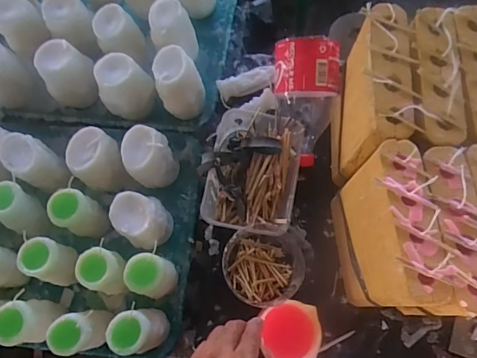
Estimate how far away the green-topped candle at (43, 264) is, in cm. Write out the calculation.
Opposite edges: (16, 260), (76, 281)
True span ≈ 9.0 cm
Apparent span = √((76 − 16)² + (281 − 260)²) = 64 px
Focal length ≈ 410 px
Depth = focal length × true span ÷ apparent span = 410 × 9.0 ÷ 64 = 57.7 cm
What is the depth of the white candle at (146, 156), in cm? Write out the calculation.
Opposite edges: (148, 126), (148, 187)
True span ≈ 9.4 cm
Apparent span = 187 − 126 = 61 px
Depth = focal length × true span ÷ apparent span = 410 × 9.4 ÷ 61 = 63.2 cm
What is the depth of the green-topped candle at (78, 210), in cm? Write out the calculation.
Opposite edges: (48, 199), (110, 227)
True span ≈ 9.9 cm
Apparent span = √((110 − 48)² + (227 − 199)²) = 68 px
Depth = focal length × true span ÷ apparent span = 410 × 9.9 ÷ 68 = 59.7 cm
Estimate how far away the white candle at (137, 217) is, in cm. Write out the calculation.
Opposite edges: (109, 220), (173, 220)
True span ≈ 9.4 cm
Apparent span = 173 − 109 = 64 px
Depth = focal length × true span ÷ apparent span = 410 × 9.4 ÷ 64 = 60.2 cm
